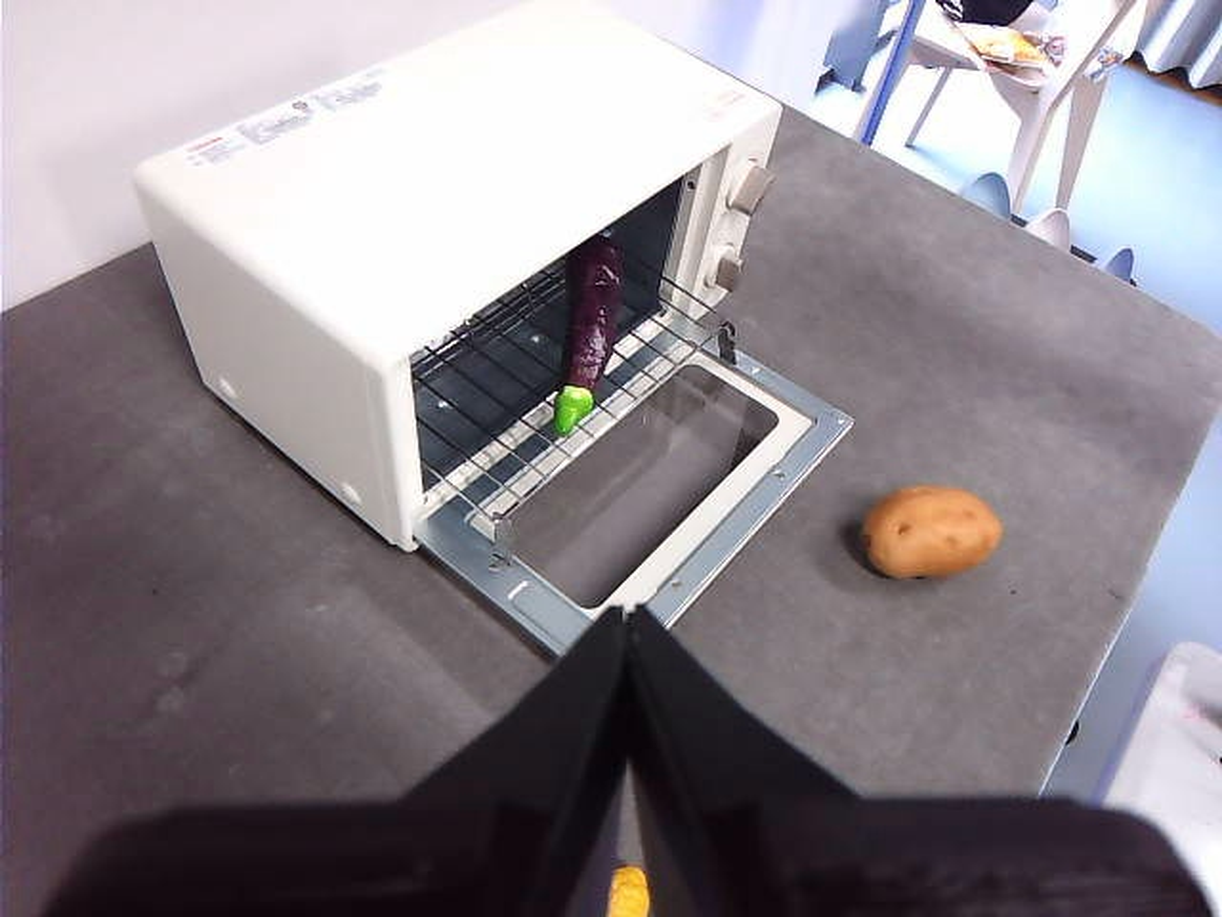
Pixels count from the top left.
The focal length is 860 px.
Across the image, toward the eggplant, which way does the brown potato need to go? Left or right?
Left
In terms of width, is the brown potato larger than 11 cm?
Nope
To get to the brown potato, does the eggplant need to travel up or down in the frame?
Down
